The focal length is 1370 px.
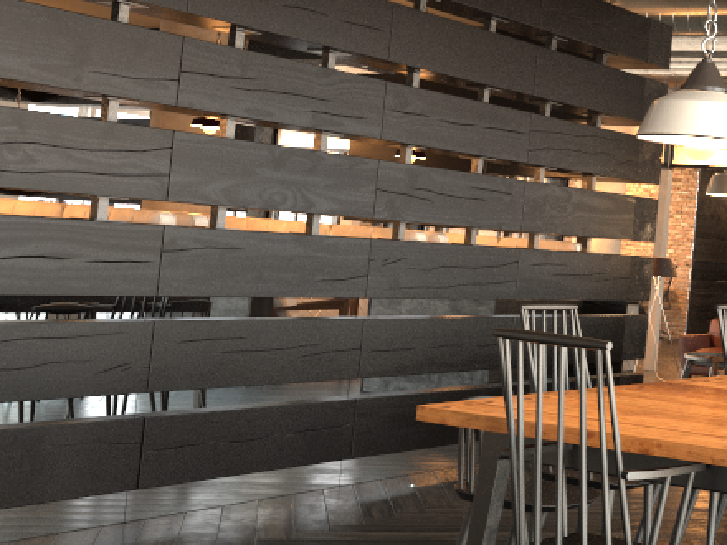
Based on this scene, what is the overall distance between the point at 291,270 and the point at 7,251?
4.54 ft

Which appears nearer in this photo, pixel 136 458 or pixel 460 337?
pixel 136 458

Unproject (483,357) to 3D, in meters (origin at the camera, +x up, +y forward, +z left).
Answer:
(-0.47, 7.70, -0.65)

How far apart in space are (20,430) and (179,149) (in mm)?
1233

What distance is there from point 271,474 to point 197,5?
213 cm

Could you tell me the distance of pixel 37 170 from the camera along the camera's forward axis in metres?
5.60

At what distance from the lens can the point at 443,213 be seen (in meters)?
7.34

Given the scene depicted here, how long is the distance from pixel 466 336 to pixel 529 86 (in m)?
1.45

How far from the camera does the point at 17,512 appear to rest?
18.9 feet

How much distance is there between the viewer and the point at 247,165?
20.8 ft

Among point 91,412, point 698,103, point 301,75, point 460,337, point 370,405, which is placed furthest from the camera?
point 460,337

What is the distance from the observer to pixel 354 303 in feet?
22.9

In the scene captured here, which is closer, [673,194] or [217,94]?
[217,94]

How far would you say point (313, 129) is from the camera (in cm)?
667

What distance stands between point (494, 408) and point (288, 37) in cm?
306

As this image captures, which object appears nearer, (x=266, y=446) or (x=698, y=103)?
(x=698, y=103)

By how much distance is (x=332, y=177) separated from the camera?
22.1 ft

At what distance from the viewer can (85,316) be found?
5.89 metres

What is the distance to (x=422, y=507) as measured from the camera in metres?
6.54

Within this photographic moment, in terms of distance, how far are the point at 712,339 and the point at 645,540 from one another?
8370mm

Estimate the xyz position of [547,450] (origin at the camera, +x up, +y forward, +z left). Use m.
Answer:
(-0.47, 3.71, -0.48)

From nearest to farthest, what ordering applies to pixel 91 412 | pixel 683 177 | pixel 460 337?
pixel 91 412 < pixel 460 337 < pixel 683 177

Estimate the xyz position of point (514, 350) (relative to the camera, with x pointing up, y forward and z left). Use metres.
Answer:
(-0.45, 7.91, -0.84)
